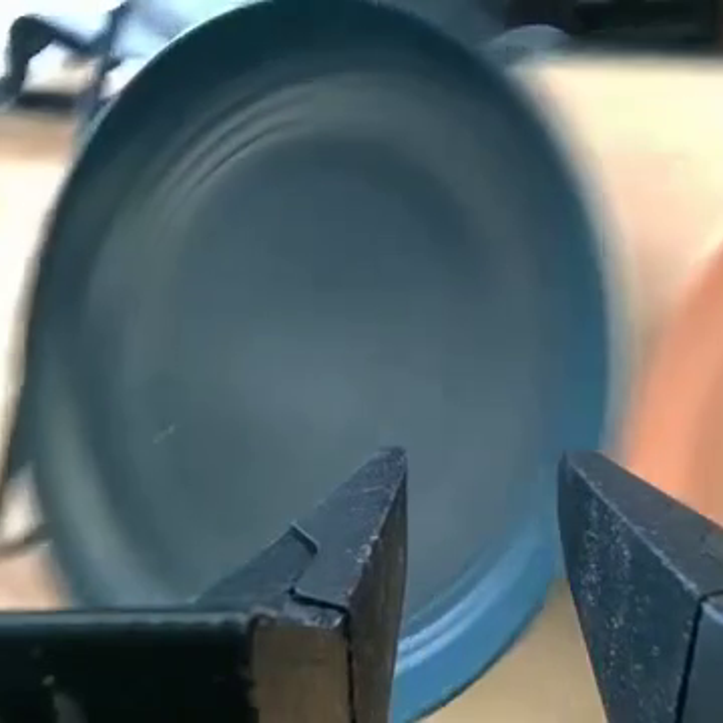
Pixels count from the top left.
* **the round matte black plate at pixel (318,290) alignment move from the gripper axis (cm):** 4.4 left, then 0.5 up
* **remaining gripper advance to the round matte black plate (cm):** 10.5
